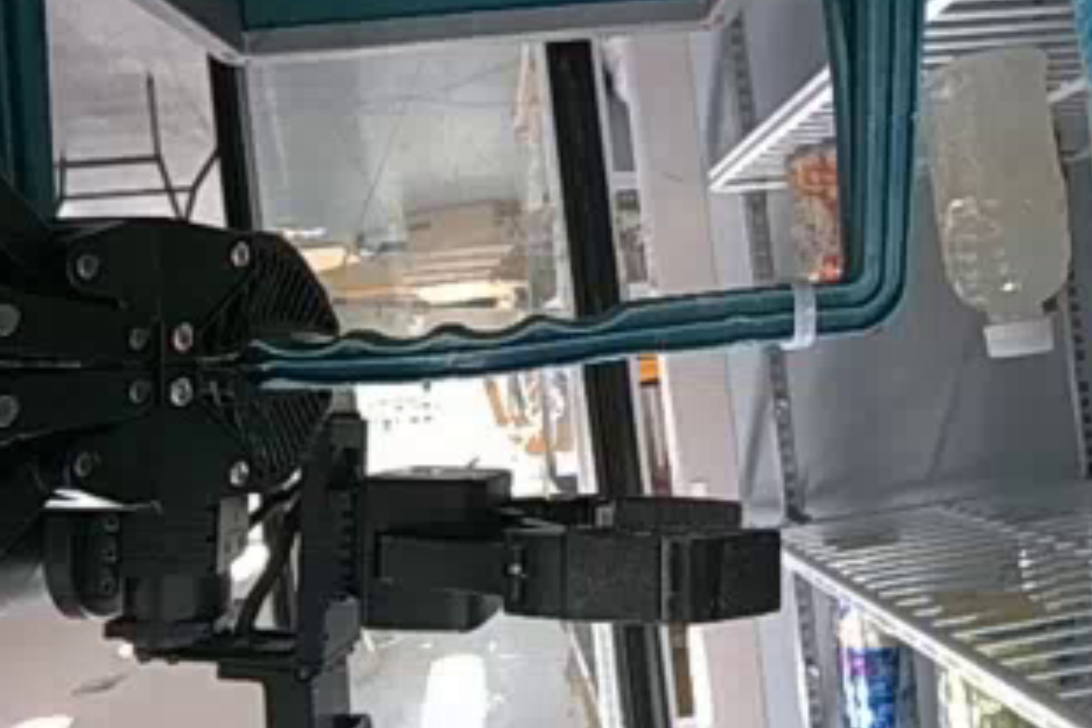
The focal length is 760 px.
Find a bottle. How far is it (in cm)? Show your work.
Pixel: (995, 155)
Opposite edges: (978, 56), (1024, 353)
Apparent size = √((1024 − 978)² + (353 − 56)²) = 301 px
Actual size ≈ 14.9 cm
Depth = focal length × actual size ÷ apparent size = 760 × 14.9 ÷ 301 = 37.6 cm
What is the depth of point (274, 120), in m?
0.874
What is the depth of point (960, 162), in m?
0.377
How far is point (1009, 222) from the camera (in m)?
0.367
